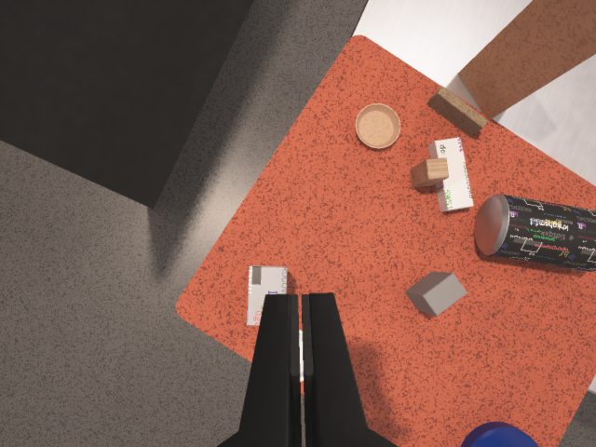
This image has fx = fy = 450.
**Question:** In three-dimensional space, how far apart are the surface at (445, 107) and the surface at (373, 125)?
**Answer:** Approx. 0.080 metres.

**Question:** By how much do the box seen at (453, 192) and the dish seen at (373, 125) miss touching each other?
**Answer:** Approx. 0.038 metres.

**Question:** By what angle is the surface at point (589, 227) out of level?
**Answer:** Approx. 14°.

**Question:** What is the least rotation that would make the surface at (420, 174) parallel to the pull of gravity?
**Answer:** Approx. 0°.

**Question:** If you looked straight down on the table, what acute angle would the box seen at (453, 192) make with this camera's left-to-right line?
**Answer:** Approx. 81°.

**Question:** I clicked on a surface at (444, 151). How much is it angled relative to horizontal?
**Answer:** Approx. 0°.

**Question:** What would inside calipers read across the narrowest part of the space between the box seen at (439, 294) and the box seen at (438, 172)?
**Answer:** Approx. 0.095 metres.

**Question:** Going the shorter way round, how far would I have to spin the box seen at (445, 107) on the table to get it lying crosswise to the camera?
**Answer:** Approx. 37°.

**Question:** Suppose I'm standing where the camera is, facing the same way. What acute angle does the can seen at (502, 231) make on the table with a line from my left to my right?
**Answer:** Approx. 9°.

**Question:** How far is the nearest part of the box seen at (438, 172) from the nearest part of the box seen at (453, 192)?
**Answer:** Approx. 0.005 metres.

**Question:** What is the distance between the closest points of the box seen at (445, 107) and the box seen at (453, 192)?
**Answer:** Approx. 0.017 metres.

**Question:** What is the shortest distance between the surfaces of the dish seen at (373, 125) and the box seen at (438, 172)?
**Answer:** Approx. 0.035 metres.

